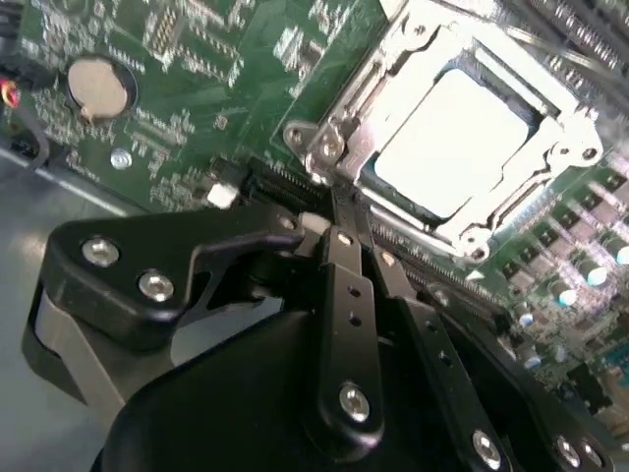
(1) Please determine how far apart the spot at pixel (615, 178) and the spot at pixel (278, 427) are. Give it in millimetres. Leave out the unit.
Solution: 158
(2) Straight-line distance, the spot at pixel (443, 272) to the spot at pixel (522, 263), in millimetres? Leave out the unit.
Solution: 34
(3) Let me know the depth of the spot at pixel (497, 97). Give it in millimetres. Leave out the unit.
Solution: 129
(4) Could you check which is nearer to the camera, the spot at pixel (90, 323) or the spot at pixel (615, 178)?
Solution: spot at pixel (90, 323)
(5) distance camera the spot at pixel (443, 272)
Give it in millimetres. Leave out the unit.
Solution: 176
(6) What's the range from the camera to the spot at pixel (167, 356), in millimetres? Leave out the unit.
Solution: 71
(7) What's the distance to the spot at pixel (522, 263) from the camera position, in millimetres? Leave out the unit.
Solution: 170
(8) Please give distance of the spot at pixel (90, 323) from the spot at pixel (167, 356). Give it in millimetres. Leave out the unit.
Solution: 14
